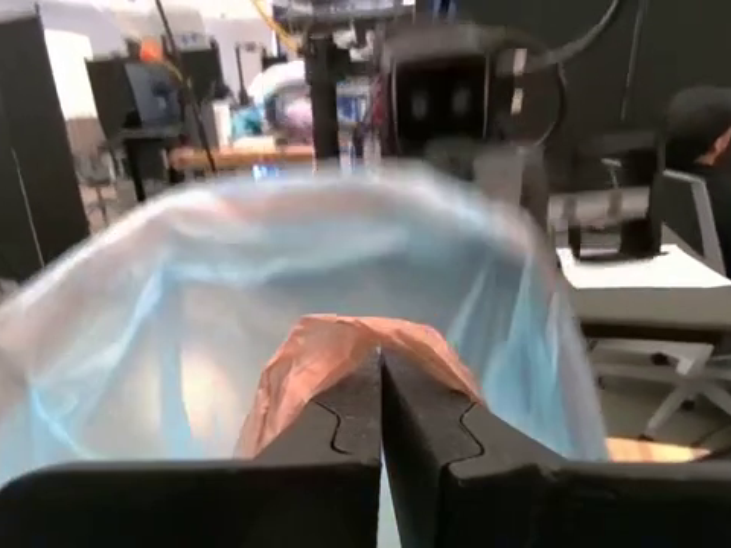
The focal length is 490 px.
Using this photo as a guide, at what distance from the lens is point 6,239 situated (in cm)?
327.0

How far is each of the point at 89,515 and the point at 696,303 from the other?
1.058 meters

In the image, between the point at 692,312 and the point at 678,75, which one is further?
the point at 678,75

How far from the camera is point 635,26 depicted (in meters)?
2.027

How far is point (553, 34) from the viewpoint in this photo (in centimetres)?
208.2

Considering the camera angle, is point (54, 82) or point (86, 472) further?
point (54, 82)

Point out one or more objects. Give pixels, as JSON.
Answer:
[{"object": "bag", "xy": [232, 321]}]

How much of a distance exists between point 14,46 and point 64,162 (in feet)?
2.259

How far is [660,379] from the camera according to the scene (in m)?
2.087

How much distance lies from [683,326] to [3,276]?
4.039m

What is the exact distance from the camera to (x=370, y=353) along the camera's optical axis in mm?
96

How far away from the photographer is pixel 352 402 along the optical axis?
74 mm

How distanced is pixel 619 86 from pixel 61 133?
119.08 inches

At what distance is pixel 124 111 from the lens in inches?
141.16

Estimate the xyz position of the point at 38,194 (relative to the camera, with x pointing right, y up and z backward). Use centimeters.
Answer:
(-213.6, 52.3, -309.3)

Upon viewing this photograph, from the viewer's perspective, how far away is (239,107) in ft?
8.505

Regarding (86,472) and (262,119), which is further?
(262,119)

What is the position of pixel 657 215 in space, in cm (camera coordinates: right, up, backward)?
(13.0, 2.6, -22.7)
